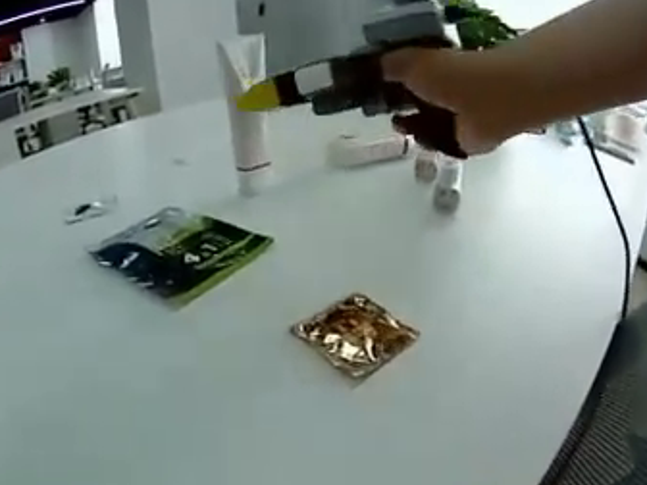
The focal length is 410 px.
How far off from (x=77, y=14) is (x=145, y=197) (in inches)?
234.77

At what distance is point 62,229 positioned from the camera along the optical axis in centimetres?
41.0

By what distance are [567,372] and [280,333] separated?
0.197 m

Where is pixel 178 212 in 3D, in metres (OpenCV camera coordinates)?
(-0.154, -0.036, 0.419)

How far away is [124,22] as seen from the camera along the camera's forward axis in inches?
97.39

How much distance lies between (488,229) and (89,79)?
5.340 metres

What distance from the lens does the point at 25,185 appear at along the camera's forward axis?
60.2 centimetres

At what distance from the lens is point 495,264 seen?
34.3 centimetres

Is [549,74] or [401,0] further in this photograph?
[401,0]

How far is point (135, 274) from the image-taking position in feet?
1.029

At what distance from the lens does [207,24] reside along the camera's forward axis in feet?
8.363

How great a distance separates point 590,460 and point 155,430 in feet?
0.816

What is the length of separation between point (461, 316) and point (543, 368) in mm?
71

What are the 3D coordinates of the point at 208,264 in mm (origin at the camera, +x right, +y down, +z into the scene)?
(-94, 17, 327)

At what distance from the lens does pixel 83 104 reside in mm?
2098

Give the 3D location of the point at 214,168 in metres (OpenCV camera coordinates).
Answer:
(-0.150, -0.108, 0.557)

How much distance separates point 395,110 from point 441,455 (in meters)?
0.248

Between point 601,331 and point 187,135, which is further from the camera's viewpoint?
point 187,135

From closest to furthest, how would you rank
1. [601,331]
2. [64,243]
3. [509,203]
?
[601,331] → [64,243] → [509,203]

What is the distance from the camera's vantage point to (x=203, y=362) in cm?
23.2

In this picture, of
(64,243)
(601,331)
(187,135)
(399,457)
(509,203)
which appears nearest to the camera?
(399,457)

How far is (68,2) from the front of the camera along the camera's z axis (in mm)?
4215
